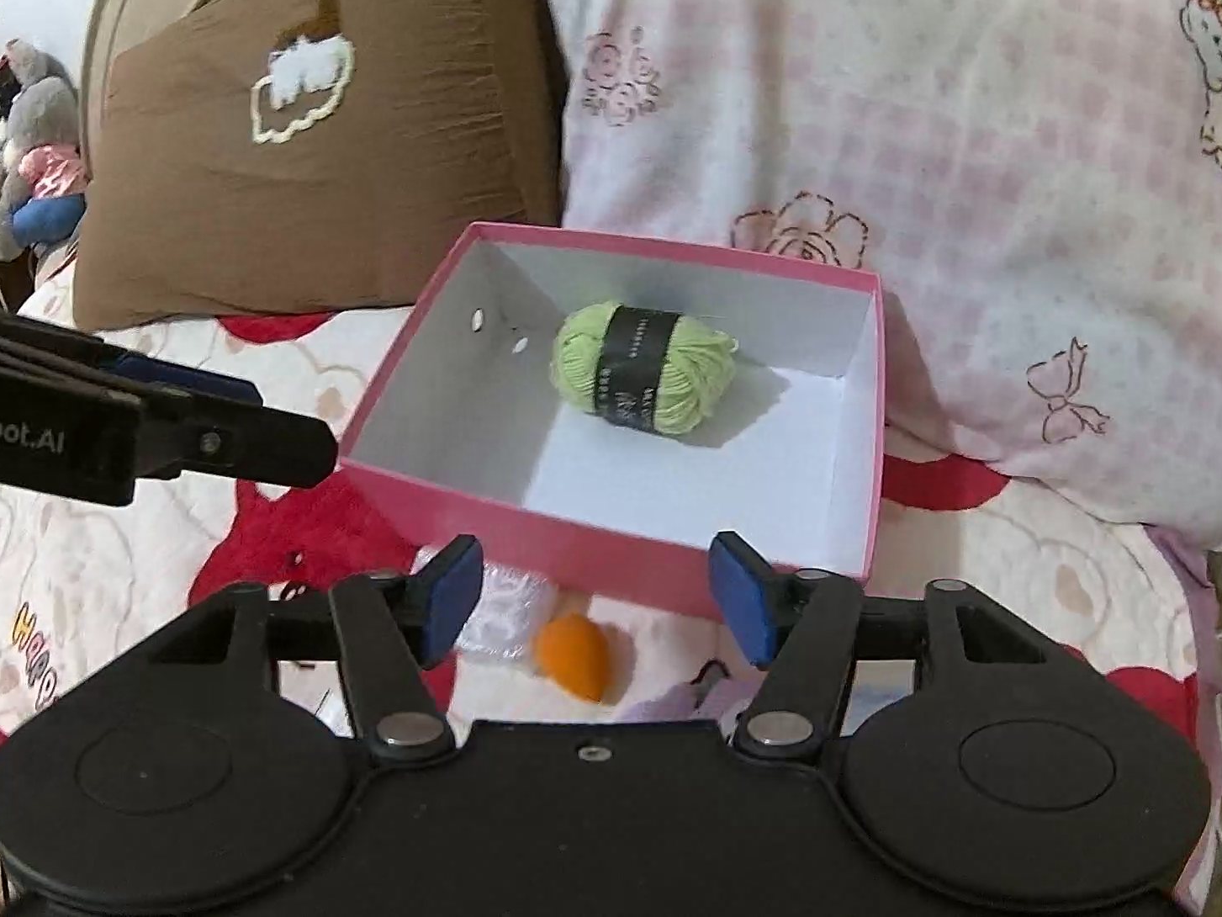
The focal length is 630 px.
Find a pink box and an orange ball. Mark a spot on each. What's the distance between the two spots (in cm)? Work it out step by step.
Pink box: at (463, 436), depth ≈ 45.3 cm
Orange ball: at (571, 649), depth ≈ 32.8 cm
Difference across the image ≈ 13.9 cm
Depth difference = 45.3 − 32.8 = 12.5 cm
Straight-line distance = √(difference across the image² + depth difference²) = √(13.9² + 12.5²) = 18.7 cm
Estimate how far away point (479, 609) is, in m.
0.354
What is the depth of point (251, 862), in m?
0.035
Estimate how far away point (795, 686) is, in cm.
6.4
